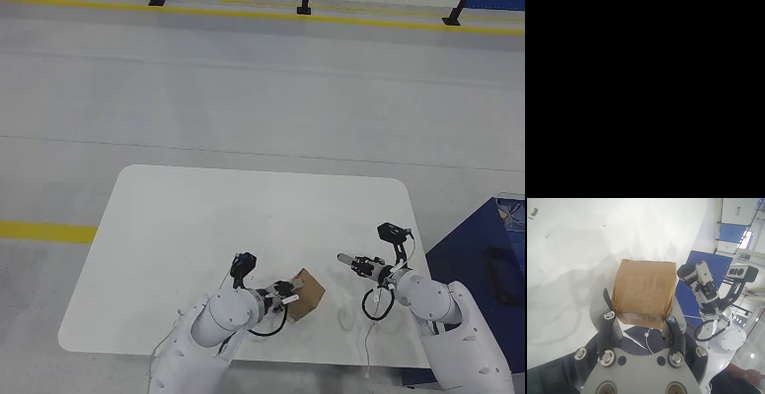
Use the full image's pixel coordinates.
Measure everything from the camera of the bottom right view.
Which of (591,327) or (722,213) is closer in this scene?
(591,327)

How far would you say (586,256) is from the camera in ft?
0.407

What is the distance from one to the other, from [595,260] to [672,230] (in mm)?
245

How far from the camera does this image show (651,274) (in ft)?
0.357

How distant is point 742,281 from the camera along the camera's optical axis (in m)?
0.216

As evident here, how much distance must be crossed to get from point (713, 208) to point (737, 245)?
265.5 cm

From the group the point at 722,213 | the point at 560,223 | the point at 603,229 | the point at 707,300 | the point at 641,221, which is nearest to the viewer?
the point at 560,223

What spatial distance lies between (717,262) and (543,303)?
664 mm

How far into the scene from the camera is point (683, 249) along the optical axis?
15.21 inches

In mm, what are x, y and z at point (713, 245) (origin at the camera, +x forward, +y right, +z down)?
(4385, 3266, -2447)

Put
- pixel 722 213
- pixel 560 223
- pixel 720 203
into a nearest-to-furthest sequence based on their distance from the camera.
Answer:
1. pixel 560 223
2. pixel 720 203
3. pixel 722 213

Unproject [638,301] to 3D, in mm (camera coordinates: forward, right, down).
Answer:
(101, -8, 6)

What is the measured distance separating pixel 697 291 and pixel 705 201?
1.472 feet

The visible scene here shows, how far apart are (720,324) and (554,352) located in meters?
0.361

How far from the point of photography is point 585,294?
0.472ft

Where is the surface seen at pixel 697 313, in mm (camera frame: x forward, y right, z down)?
(534, 299, 101)

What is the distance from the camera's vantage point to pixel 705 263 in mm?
185

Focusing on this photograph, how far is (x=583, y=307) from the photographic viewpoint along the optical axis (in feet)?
0.488

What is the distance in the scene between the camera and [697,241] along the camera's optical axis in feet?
8.681

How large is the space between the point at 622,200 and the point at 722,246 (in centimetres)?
617.5

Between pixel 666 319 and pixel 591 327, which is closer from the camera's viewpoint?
pixel 666 319

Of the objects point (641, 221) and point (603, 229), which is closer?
point (603, 229)

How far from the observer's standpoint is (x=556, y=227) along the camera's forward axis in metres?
0.088
